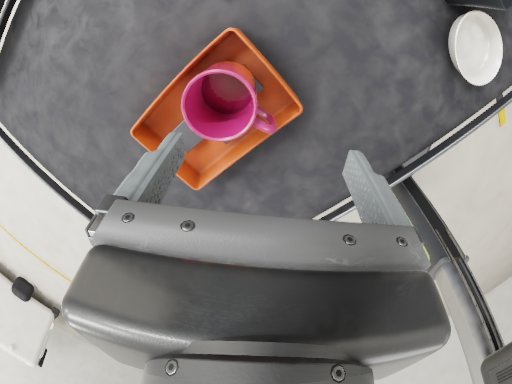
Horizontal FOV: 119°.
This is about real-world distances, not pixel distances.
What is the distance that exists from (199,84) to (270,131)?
118 millimetres

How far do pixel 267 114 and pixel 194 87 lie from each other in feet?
0.341

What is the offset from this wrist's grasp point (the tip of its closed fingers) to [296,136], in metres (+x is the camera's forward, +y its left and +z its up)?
(0.233, -0.060, 0.065)

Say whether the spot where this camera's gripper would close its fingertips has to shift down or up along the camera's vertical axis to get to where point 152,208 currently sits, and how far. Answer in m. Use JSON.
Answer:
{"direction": "down", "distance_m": 0.032}

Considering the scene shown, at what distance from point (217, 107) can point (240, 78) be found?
0.108 metres

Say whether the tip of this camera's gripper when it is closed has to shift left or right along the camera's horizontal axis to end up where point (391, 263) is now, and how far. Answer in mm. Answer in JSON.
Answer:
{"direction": "right", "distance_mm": 35}

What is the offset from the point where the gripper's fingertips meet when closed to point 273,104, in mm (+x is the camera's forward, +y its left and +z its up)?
(198, -20, 107)

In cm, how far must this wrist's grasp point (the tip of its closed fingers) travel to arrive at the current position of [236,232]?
9.8

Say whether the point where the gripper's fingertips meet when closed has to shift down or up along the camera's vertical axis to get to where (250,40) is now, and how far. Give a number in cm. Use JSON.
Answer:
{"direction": "up", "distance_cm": 18.7}

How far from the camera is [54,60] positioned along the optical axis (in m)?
0.290

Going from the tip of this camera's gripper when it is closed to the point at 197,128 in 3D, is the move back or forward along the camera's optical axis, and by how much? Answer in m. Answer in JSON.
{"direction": "forward", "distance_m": 0.117}

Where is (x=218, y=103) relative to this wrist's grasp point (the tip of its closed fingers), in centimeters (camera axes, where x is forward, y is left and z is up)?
(17.3, 6.0, 10.0)

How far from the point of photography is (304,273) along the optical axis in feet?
0.203

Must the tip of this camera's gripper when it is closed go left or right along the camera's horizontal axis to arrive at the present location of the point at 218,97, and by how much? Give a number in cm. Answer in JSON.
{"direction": "left", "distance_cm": 6.0}

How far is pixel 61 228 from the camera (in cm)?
191.6

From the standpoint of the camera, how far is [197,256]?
6.4cm

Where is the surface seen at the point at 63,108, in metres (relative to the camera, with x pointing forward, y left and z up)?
(0.349, 0.367, 0.159)

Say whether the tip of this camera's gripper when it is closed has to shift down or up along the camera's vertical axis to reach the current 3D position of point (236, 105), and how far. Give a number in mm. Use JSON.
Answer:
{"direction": "up", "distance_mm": 97}

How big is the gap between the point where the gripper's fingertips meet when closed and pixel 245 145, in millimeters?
219

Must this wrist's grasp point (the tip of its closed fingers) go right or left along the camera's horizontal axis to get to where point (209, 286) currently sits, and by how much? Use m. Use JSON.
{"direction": "left", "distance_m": 0.018}
